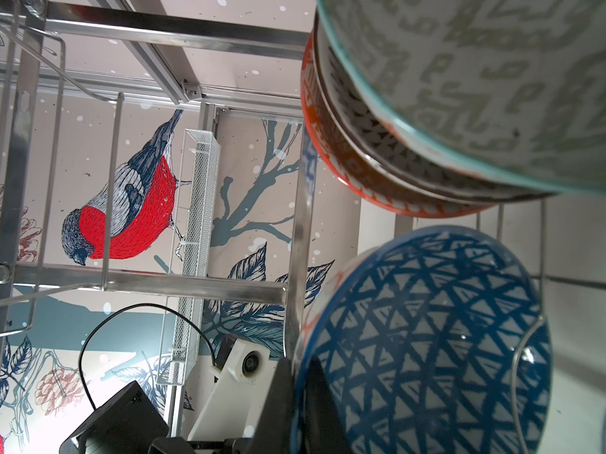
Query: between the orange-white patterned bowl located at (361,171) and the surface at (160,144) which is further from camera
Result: When the orange-white patterned bowl located at (361,171) and the surface at (160,144) are compared by camera distance, the farther is the surface at (160,144).
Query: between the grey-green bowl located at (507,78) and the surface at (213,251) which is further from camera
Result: When the grey-green bowl located at (507,78) and the surface at (213,251) are compared by camera distance, the farther is the surface at (213,251).
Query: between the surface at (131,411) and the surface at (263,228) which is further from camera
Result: When the surface at (131,411) and the surface at (263,228) are compared by camera distance, the farther is the surface at (263,228).
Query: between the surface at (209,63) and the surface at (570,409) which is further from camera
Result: When the surface at (209,63) and the surface at (570,409) are compared by camera distance, the farther is the surface at (209,63).
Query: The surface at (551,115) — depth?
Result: Along the camera's viewing axis, the surface at (551,115) is 85 mm out.
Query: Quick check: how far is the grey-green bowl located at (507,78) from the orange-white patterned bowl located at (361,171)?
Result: distance from the grey-green bowl located at (507,78) to the orange-white patterned bowl located at (361,171) is roughly 59 mm
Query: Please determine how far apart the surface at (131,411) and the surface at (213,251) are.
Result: The 3D distance between the surface at (131,411) and the surface at (213,251) comes to 371 mm.
